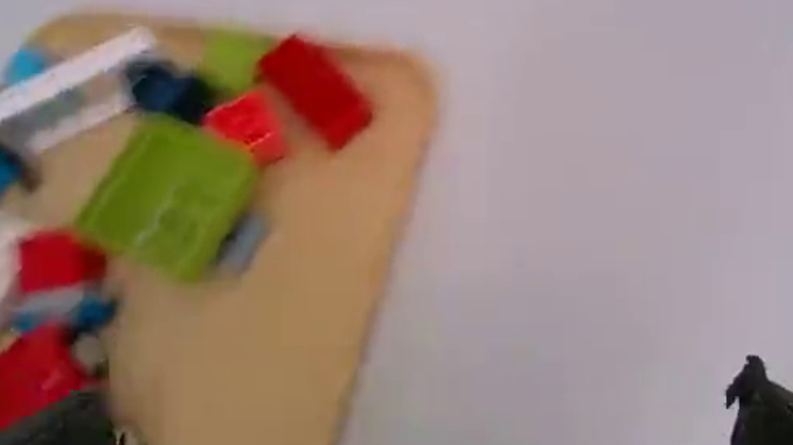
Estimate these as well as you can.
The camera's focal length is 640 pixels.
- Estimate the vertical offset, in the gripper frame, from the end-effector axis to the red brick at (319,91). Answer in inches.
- Move the gripper 1.1 inches down.
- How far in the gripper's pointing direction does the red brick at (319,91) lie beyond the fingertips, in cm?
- Approx. 24.6 centimetres.
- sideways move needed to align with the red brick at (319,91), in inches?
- Estimate: 2.1 inches to the left.
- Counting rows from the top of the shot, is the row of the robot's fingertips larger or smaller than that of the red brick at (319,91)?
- The row number is larger for the robot's fingertips.
